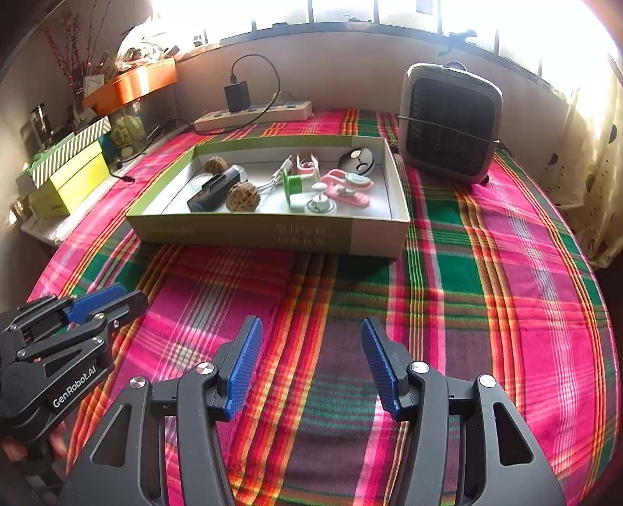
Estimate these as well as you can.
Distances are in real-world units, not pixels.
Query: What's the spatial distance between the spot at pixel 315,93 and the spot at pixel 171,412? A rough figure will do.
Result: About 59 cm.
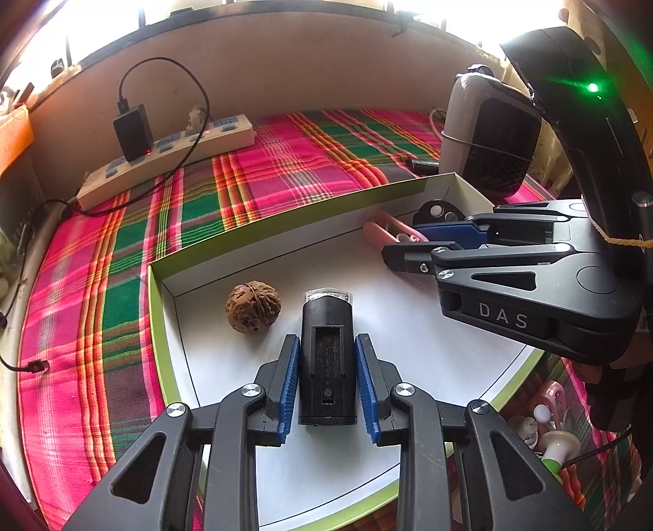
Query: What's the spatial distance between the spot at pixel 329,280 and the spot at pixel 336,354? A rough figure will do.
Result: About 6 cm.
